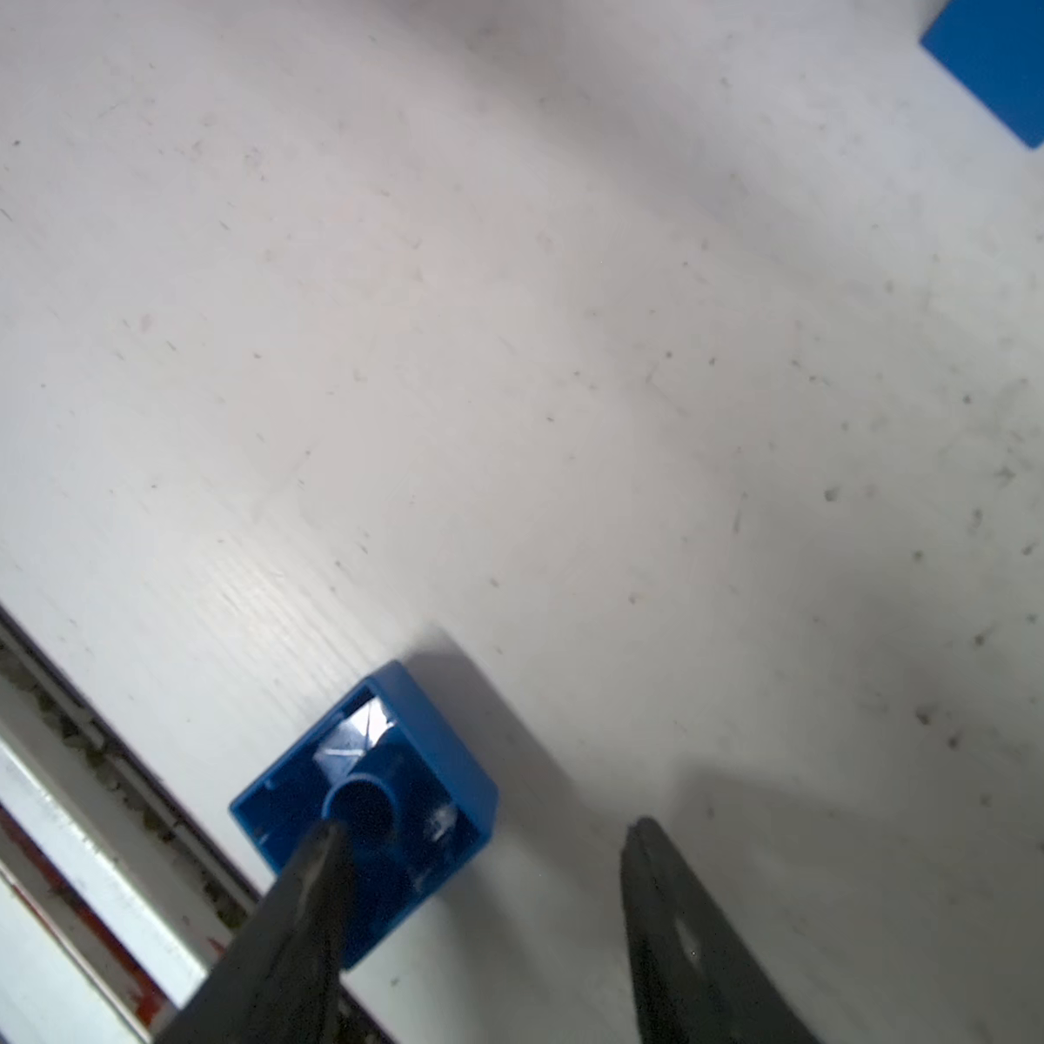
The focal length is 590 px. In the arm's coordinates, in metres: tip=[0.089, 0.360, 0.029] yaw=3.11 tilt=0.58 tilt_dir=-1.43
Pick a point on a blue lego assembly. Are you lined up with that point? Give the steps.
Blue lego assembly: at (1034, 56)
Going straight down, the gripper lands at: (503, 801)
Error right in the picture ≈ 0.099 m
Error up in the picture ≈ 0.130 m
Picture right, in the arm's axes = (cos(yaw), sin(yaw)) = (cos(3.11), sin(3.11)) = (-1.000, 0.032)
Picture up, in the arm's axes = (-sin(yaw), cos(yaw)) = (-0.032, -1.000)
Move = error right × picture right + error up × picture up = 0.099 × (-1.000, 0.032) + 0.130 × (-0.032, -1.000) = (-0.103, -0.127) m
Goal = tip + move = (0.089, 0.360) + (-0.103, -0.127) = (-0.014, 0.233) m
Distance to move = √((-0.103)² + (-0.127)²) = 0.164 m
Lined up (within 0.02 m)? 0.164 ≥ 0.02, so no
